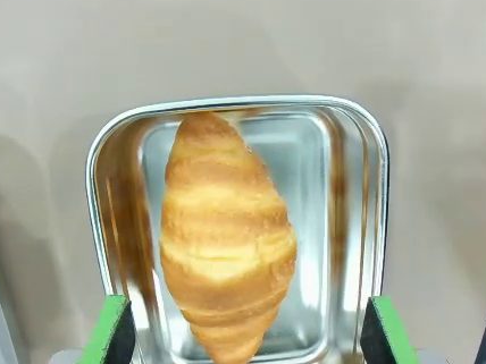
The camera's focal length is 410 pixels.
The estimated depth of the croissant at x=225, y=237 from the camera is 18.2cm.
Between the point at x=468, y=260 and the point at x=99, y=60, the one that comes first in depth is the point at x=99, y=60.
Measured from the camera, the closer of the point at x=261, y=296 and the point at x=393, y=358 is the point at x=393, y=358.
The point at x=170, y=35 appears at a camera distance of 20.1cm.
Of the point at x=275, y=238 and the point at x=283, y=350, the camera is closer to the point at x=275, y=238.
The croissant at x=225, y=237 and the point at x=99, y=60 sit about 11.3cm from each other.
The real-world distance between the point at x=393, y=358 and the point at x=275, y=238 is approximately 9.6cm.
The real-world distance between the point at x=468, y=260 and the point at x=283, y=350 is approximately 13.8cm.
